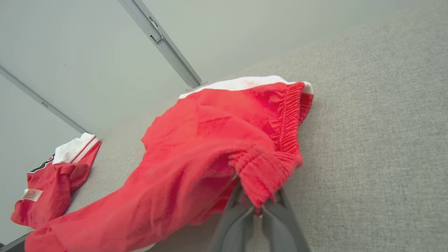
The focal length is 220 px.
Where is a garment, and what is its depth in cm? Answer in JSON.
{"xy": [58, 176], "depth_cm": 37.8}
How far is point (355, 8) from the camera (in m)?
0.503
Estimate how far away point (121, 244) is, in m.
0.158
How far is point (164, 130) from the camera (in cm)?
31.2
